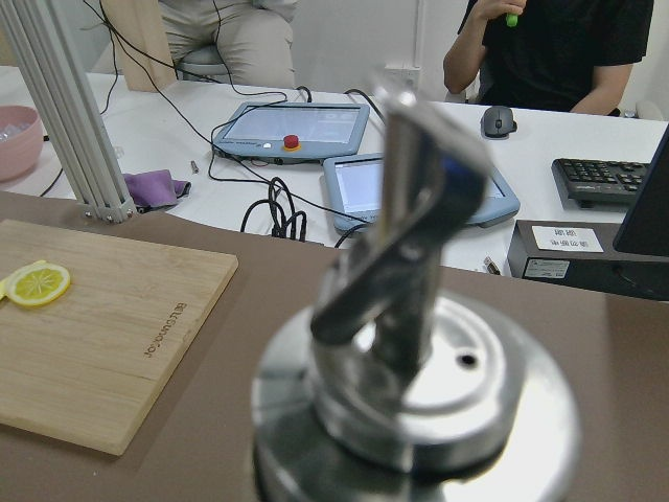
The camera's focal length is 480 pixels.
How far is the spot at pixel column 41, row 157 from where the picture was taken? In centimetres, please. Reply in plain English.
From the lens, the spot at pixel column 41, row 157 is about 100.4 cm away.
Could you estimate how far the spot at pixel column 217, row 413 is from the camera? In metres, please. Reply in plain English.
In camera coordinates, the spot at pixel column 217, row 413 has a depth of 0.419 m.
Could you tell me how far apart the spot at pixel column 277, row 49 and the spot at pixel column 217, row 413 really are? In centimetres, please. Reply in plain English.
The spot at pixel column 217, row 413 lies at a distance from the spot at pixel column 277, row 49 of about 123.3 cm.
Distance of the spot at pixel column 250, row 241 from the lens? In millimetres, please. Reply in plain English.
In this image, the depth of the spot at pixel column 250, row 241 is roughly 595 mm.
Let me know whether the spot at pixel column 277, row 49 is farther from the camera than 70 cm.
Yes
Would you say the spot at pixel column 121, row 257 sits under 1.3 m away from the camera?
Yes
